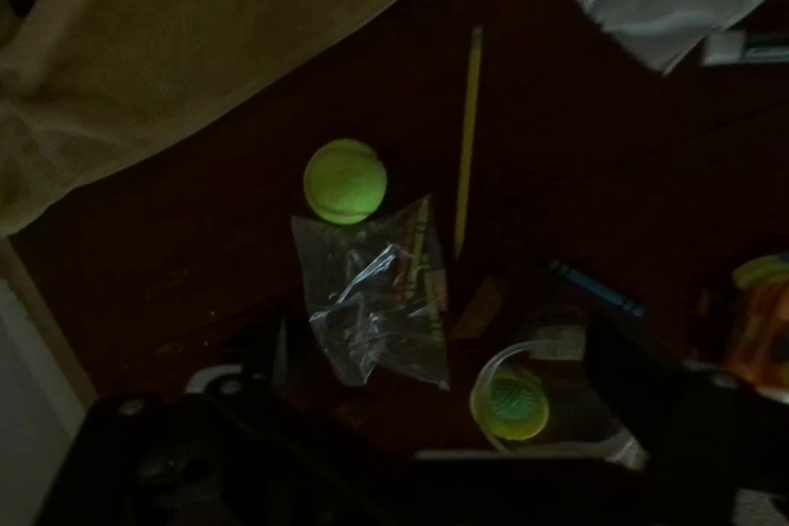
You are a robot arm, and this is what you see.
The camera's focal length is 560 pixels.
<question>How far does the pencil at (468, 144) lie from the point of view of this shot?</question>
<answer>Roughly 420 mm</answer>
<question>Jaw opening for the tennis ball at (344, 181)?</question>
<answer>Roughly 62 mm</answer>
<question>Camera distance of the blue crayon at (598, 288)?</question>
<answer>Roughly 415 mm</answer>
